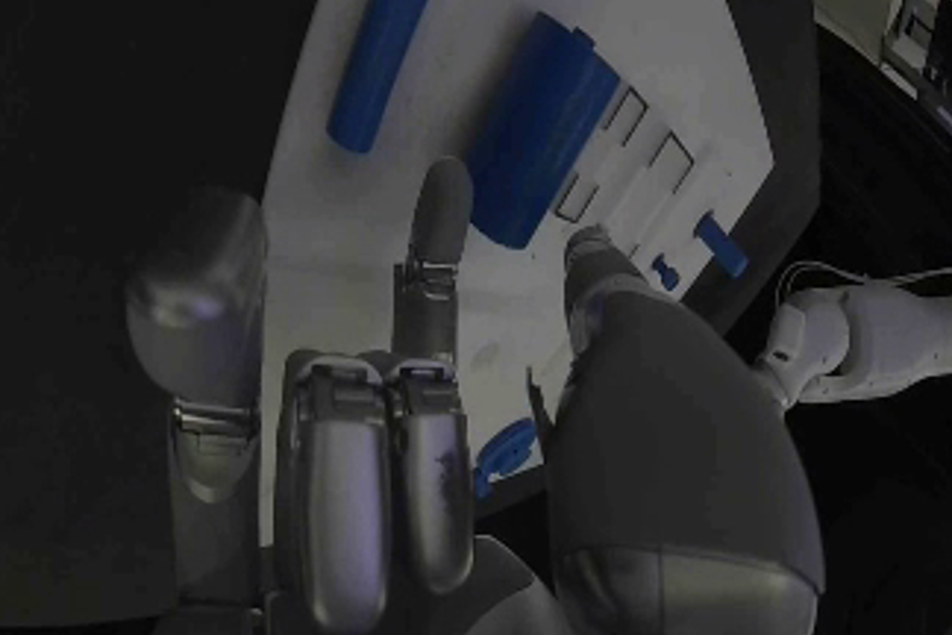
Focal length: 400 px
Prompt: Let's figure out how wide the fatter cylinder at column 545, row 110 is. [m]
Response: 0.031 m

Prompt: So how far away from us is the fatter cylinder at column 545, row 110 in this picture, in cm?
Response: 11.3 cm or so.

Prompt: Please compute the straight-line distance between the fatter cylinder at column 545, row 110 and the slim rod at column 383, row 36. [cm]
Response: 5.1 cm or so.

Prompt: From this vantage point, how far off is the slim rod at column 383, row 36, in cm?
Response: Close to 8.9 cm.

